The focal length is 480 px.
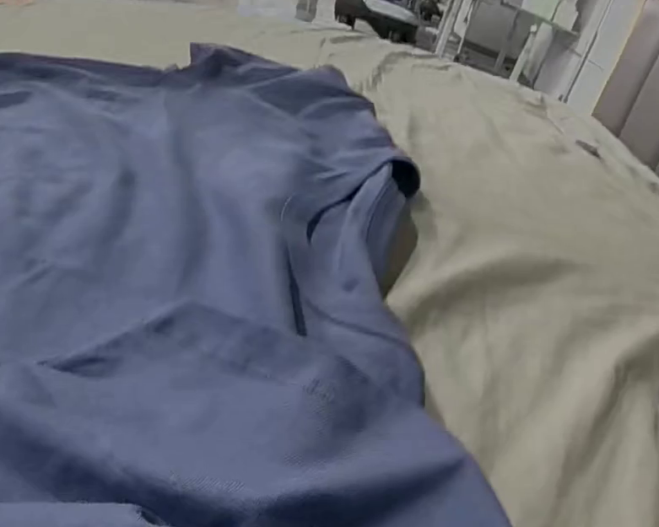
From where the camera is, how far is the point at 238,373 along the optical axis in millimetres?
177

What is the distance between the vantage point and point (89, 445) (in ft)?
0.44

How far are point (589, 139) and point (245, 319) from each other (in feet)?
2.38

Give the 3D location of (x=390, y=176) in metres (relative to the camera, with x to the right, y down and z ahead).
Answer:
(0.041, -0.059, 0.323)

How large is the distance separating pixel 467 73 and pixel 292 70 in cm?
55.1

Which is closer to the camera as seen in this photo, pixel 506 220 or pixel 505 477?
pixel 505 477

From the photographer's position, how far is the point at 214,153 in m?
0.34

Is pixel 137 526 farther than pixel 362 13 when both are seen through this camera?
No

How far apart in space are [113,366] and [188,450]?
5.2 centimetres

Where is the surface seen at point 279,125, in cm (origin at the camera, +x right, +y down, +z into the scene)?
(-4.1, -12.0, 40.6)

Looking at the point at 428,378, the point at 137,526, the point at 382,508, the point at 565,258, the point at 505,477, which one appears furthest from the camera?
the point at 565,258

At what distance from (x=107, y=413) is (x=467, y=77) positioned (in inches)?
34.62

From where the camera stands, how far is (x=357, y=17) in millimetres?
3788

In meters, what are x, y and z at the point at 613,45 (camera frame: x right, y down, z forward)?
(1.756, -1.484, 2.562)

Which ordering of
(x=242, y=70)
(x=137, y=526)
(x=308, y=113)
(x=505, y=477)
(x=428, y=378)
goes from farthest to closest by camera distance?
(x=242, y=70)
(x=308, y=113)
(x=428, y=378)
(x=505, y=477)
(x=137, y=526)

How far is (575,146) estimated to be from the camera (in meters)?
0.68

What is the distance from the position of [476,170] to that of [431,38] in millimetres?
4449

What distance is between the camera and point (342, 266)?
0.25 m

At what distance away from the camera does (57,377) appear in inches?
6.15

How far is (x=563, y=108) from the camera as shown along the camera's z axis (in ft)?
3.07

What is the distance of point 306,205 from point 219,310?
12.2 centimetres

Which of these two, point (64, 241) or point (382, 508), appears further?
point (64, 241)

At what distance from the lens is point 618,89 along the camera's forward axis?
0.91 meters
